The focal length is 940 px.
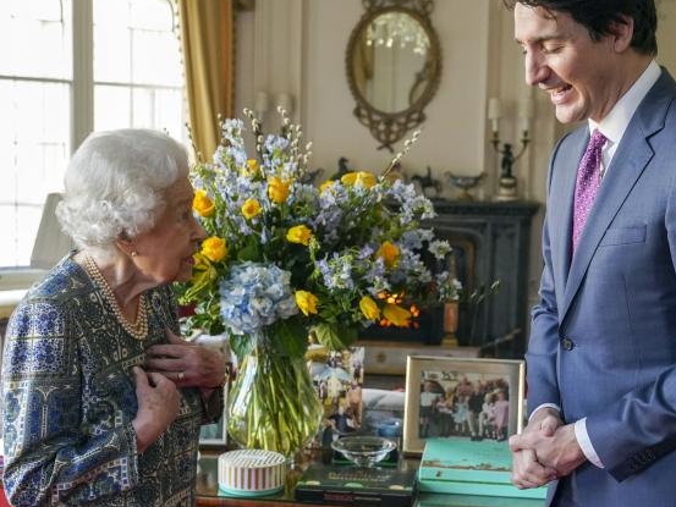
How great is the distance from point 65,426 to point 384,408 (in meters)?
1.64

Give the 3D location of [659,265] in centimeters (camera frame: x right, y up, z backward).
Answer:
(48, -2, -139)

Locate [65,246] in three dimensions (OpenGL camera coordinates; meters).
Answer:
(-1.72, 0.04, -6.00)

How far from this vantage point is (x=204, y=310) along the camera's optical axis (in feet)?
7.63

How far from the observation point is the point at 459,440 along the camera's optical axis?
250 cm

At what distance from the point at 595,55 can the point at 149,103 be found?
647cm

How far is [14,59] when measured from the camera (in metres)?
7.00

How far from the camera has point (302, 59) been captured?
24.4ft

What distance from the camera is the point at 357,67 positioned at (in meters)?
7.42

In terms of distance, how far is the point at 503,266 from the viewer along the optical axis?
7.01m

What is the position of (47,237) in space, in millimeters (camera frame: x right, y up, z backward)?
(-1780, 95, -5843)

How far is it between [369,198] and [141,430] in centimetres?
92

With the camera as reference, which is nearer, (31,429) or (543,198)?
(31,429)

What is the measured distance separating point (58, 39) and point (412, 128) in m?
2.75

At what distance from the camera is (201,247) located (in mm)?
2187

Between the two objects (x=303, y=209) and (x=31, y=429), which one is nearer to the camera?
(x=31, y=429)

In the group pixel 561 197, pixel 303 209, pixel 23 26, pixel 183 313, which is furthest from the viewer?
pixel 23 26

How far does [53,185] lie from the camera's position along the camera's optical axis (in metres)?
7.27

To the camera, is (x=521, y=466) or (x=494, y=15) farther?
(x=494, y=15)

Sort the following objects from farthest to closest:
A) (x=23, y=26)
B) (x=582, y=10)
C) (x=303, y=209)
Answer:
1. (x=23, y=26)
2. (x=303, y=209)
3. (x=582, y=10)

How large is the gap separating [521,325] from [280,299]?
5.07 m

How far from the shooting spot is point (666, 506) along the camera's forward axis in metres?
1.40

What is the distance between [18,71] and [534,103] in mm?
3830
